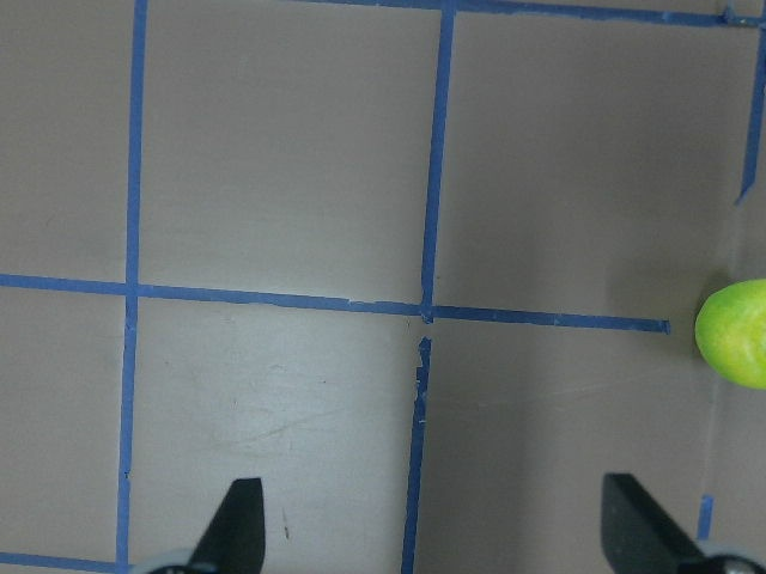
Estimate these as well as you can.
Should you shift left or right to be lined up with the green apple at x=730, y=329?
Right
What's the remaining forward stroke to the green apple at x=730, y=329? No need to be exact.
About 24 cm
